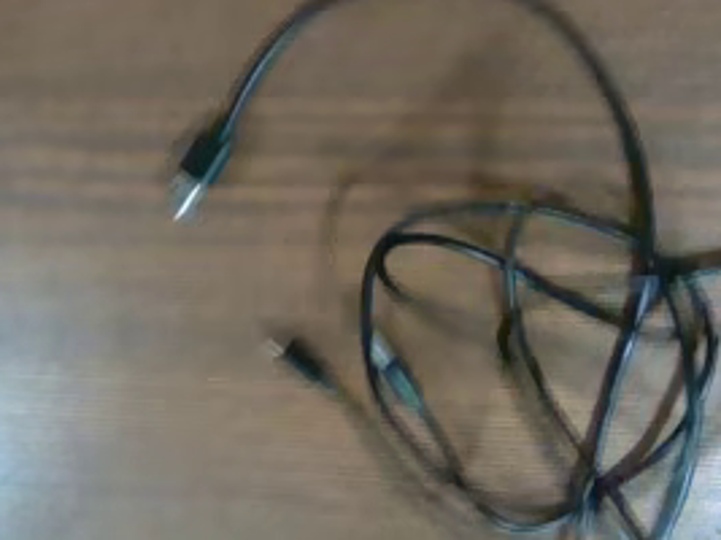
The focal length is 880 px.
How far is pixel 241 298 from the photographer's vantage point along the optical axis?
1.016 feet

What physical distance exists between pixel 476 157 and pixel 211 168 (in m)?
0.089

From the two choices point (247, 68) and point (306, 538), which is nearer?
point (247, 68)

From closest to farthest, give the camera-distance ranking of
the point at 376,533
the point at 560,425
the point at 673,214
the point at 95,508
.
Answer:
the point at 673,214
the point at 560,425
the point at 376,533
the point at 95,508

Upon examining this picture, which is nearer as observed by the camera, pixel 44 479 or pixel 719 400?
pixel 719 400

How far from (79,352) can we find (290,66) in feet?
0.440

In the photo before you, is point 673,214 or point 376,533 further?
point 376,533

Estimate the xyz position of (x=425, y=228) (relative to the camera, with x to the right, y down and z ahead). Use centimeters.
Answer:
(2.1, -1.4, 29.1)

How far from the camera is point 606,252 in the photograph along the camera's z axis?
11.11 inches

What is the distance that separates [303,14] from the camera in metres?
0.283

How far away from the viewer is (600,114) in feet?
0.896

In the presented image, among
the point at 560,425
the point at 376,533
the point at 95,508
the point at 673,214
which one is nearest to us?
the point at 673,214

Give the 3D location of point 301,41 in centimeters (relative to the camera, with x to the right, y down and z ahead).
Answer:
(-2.0, -7.5, 28.6)

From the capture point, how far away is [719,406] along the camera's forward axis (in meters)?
0.286

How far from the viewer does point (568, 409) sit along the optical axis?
29.6 cm

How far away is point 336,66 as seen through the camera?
0.935 feet

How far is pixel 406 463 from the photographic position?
311 mm

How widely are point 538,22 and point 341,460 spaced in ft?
0.537

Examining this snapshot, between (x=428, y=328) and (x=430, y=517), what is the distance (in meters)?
0.069

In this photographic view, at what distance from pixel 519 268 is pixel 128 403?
0.502 ft

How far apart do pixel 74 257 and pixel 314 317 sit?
0.092 metres

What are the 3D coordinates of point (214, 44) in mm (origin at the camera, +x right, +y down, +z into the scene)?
(-49, -76, 291)

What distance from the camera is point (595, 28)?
10.55 inches
